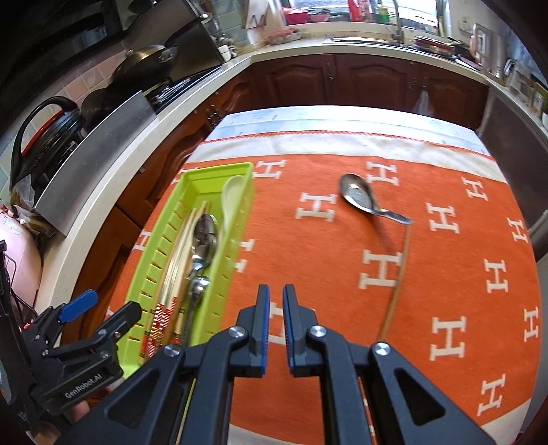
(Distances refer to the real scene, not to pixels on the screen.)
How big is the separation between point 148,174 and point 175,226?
20.2 cm

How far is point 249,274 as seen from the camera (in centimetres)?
23.1

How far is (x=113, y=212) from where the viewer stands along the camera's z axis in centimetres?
30.9

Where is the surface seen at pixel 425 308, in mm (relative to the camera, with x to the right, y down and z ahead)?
(152, 74, 162)

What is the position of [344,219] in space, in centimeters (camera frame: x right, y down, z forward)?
(8.3, -1.9, 24.0)

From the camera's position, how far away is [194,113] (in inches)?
18.36

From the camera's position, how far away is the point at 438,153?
0.263 m

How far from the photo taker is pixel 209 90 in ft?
1.563

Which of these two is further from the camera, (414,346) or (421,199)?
(421,199)

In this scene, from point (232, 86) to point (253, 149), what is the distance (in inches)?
18.41

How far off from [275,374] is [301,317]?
125mm

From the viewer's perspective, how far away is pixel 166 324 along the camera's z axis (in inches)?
8.21

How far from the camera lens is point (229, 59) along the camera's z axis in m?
0.682

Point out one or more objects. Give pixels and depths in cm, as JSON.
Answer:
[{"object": "metal spoon", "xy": [360, 197], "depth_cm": 24.4}, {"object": "green utensil tray", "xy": [161, 253], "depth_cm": 25.0}, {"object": "orange cloth", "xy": [445, 274], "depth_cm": 17.2}, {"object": "single brown chopstick", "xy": [401, 271], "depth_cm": 19.0}]

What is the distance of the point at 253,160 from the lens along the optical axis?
339 millimetres

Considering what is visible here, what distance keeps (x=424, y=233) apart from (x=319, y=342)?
0.215m

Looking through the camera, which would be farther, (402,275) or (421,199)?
(421,199)

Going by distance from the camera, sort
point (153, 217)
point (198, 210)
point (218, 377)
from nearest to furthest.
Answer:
point (218, 377) → point (198, 210) → point (153, 217)
